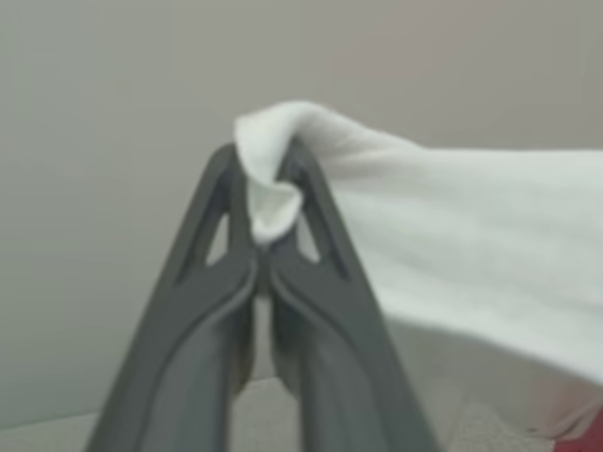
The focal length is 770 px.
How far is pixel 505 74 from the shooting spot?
65.2cm

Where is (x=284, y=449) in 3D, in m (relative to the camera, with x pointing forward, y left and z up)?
(0.483, 0.012, -0.134)

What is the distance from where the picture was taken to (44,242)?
662mm

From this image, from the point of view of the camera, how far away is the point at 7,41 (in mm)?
562

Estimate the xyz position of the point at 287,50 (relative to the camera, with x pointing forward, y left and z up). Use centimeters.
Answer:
(60.7, 1.1, 14.2)

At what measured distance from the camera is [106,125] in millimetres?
614

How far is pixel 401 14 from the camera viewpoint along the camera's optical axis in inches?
23.93

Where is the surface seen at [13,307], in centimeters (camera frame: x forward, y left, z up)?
(69.2, 26.5, -7.6)

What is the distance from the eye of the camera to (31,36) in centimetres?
56.3

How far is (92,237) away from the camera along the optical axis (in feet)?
2.192

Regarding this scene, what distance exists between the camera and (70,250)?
0.670 meters

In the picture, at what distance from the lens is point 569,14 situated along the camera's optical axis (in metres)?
0.634
